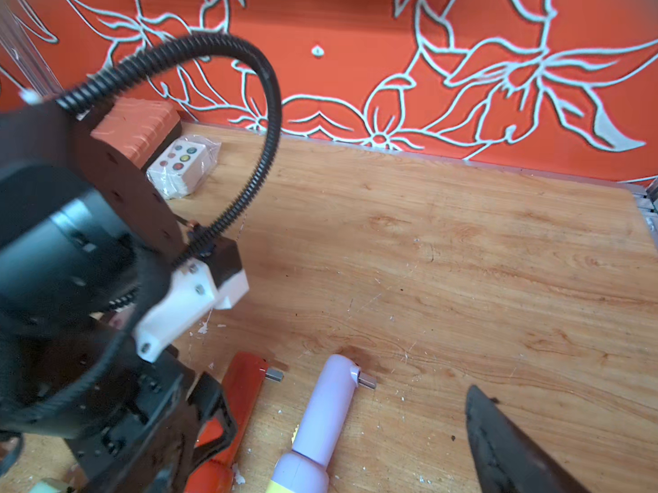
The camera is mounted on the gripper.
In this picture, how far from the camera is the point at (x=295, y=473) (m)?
0.243 m
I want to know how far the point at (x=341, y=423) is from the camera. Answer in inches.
10.9 in
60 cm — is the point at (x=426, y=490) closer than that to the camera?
Yes
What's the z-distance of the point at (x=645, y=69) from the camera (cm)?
39.9 cm
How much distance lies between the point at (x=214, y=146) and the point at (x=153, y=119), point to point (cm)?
12.4 cm
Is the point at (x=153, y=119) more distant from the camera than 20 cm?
Yes
